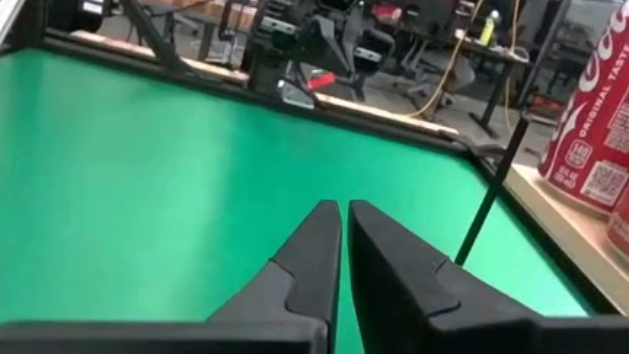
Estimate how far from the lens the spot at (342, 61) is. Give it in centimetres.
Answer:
55.0 centimeters
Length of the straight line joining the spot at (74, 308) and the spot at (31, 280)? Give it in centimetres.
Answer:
3.8 centimeters
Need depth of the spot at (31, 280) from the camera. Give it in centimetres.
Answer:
30.7 centimeters
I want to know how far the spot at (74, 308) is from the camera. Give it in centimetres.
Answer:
29.8 centimeters
